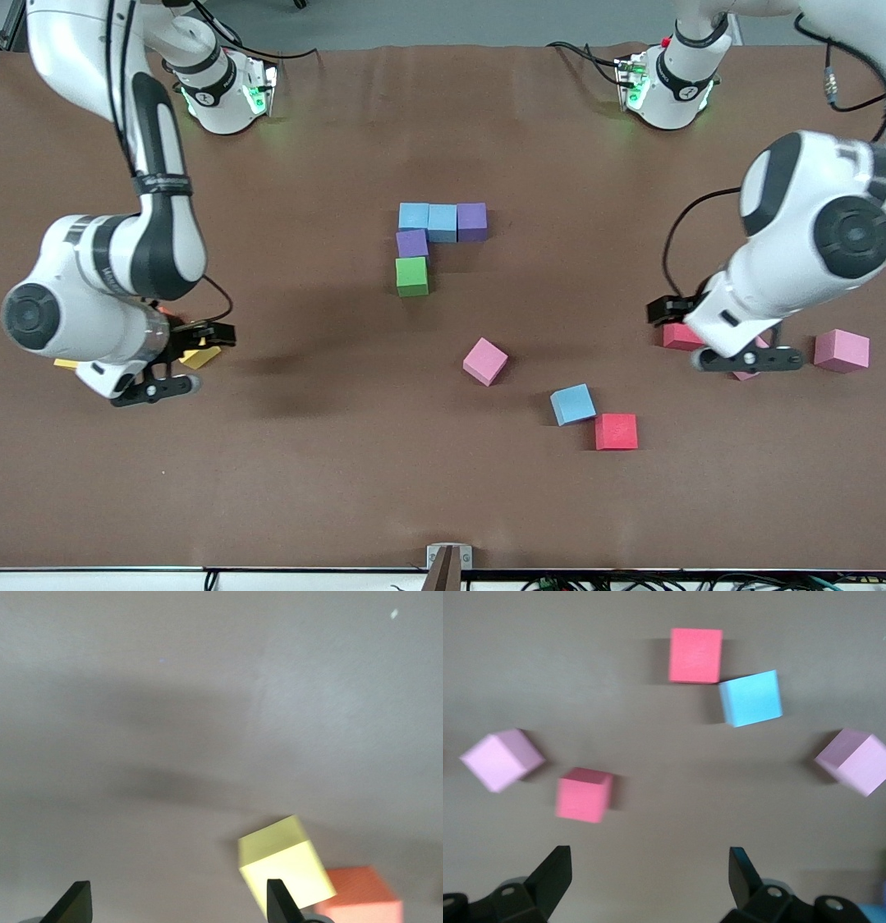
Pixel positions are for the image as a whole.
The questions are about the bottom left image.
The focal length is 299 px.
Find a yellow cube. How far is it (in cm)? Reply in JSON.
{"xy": [283, 863], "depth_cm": 26.5}
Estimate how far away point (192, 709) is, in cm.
29.4
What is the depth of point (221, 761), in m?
0.304
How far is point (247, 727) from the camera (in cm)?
29.2
